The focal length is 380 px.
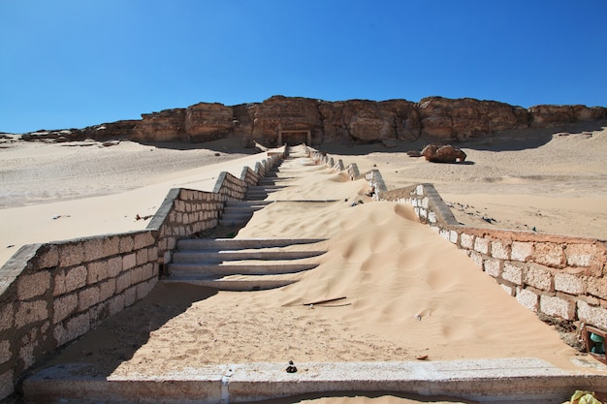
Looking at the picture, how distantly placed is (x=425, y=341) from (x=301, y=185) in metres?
9.16

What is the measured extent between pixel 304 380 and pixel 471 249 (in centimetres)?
310

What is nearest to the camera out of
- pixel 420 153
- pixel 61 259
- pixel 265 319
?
pixel 61 259

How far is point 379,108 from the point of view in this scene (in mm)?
35500

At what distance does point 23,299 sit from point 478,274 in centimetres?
460

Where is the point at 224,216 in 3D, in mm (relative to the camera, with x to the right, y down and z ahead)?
(-1775, 327, 8469)

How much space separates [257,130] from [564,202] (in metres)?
28.2

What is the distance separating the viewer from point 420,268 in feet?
16.6

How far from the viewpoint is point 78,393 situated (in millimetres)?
2771

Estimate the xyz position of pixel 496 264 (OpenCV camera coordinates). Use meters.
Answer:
(2.21, 0.72, 4.31)

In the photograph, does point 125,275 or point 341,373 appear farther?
point 125,275

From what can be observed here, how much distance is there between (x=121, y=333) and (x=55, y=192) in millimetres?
15318

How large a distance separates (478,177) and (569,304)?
16787 mm

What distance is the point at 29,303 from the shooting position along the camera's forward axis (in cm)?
299

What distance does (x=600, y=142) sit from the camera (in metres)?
29.4

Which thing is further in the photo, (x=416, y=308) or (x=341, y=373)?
(x=416, y=308)

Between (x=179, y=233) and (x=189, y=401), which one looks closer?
(x=189, y=401)

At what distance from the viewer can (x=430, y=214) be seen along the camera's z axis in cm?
612

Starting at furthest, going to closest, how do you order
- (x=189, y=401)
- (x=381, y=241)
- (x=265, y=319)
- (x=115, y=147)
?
1. (x=115, y=147)
2. (x=381, y=241)
3. (x=265, y=319)
4. (x=189, y=401)

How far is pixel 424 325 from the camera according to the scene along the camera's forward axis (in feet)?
12.8

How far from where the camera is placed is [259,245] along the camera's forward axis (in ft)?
20.3

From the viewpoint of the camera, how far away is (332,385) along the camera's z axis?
8.82 ft

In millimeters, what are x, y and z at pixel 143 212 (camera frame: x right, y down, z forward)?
(-3653, 244, 8633)
